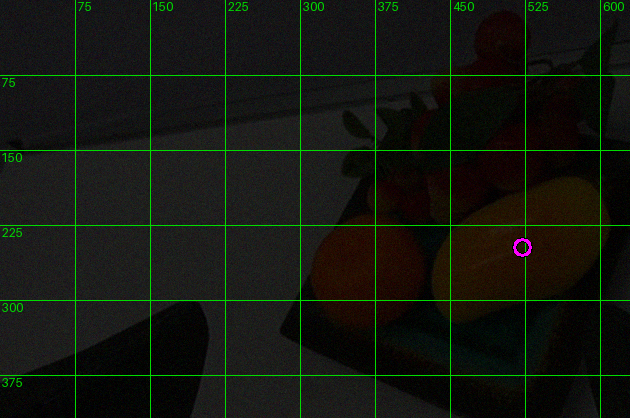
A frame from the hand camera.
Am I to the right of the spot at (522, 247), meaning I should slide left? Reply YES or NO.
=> NO
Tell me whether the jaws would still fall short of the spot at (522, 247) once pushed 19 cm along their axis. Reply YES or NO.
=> NO
